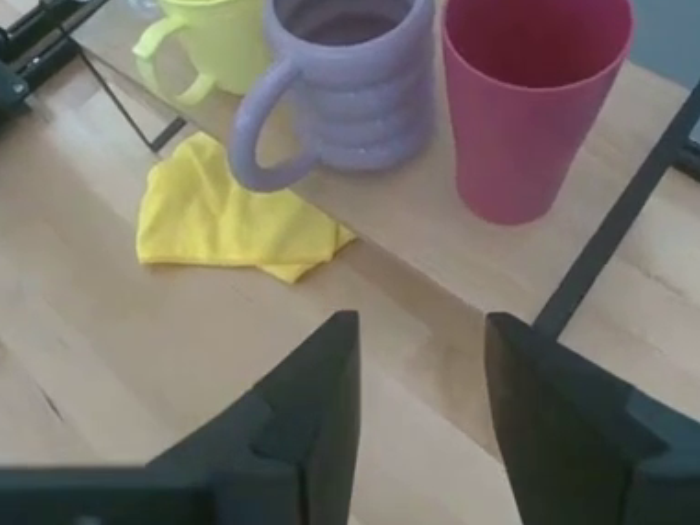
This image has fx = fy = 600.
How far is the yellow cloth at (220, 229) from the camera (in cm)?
53.3
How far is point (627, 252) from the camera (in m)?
0.481
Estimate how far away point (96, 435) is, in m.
0.464
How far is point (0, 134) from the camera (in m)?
0.604
